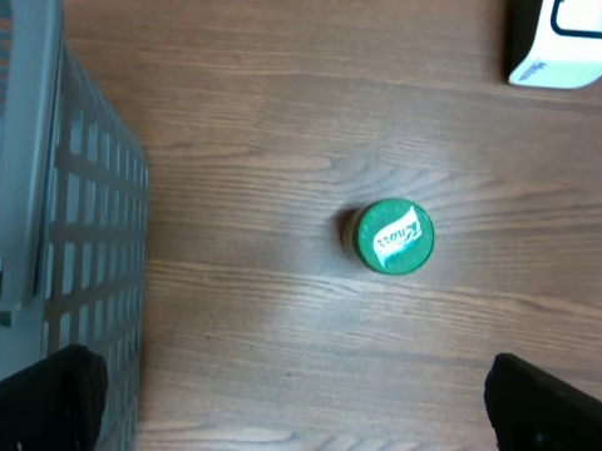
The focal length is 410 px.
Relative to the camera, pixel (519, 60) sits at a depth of 16.1 inches.
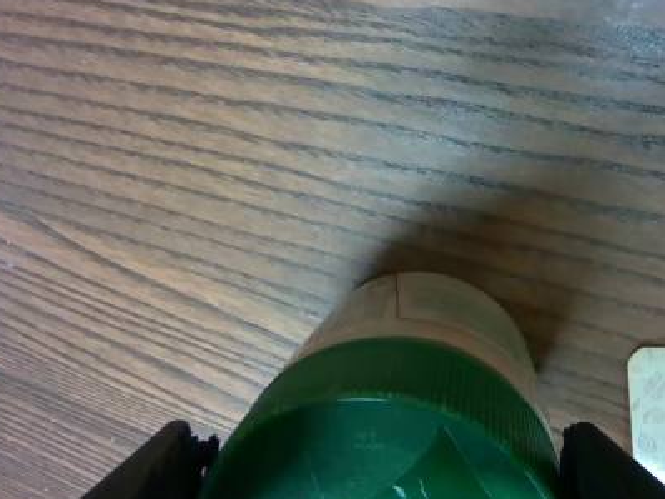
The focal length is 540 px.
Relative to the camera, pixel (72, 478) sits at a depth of 9.4 inches.
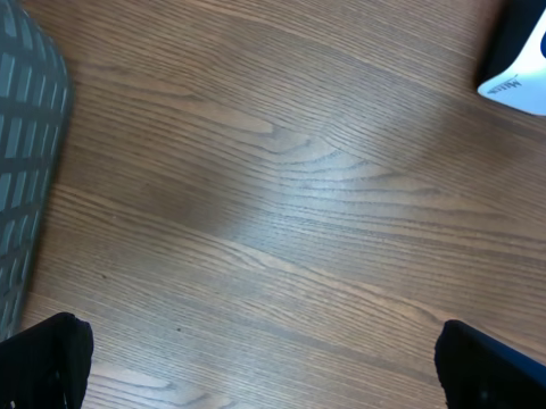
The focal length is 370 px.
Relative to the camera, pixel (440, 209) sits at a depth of 15.4 inches.
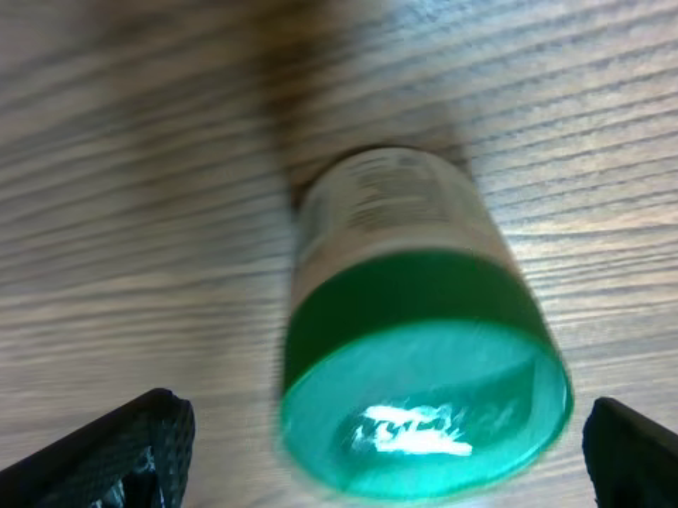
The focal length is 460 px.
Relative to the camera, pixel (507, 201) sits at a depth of 6.3 inches.
